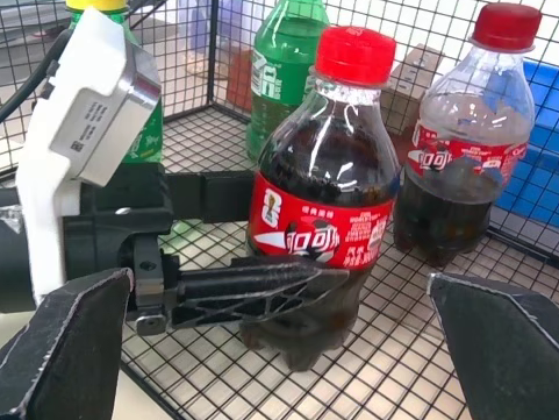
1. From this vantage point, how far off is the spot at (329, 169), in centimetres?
19.0 centimetres
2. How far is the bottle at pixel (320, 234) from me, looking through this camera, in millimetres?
198 millimetres
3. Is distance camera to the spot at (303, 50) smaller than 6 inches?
no
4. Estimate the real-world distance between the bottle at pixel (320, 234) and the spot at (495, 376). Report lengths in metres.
0.121 metres
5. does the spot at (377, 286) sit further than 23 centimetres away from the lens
yes
